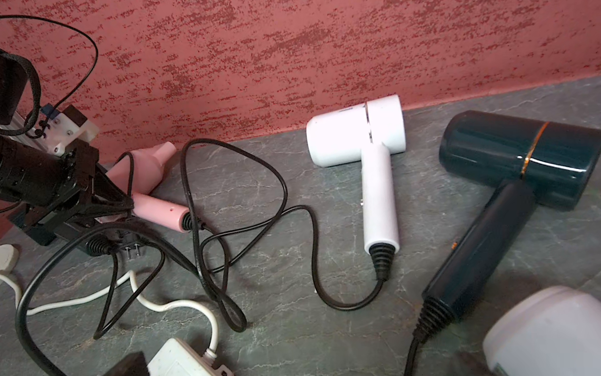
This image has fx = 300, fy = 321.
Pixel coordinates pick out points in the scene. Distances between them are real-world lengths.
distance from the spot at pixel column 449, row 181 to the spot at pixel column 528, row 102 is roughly 0.165 metres
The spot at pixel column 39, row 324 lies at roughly 0.380 metres from the camera.
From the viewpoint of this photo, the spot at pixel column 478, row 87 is 0.448 metres away.
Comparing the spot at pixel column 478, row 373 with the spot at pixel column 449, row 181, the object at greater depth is the spot at pixel column 449, row 181.
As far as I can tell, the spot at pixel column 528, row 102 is 0.393 metres from the camera.
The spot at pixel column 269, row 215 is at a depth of 0.392 metres.
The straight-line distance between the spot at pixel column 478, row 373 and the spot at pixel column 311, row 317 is 0.214 metres.
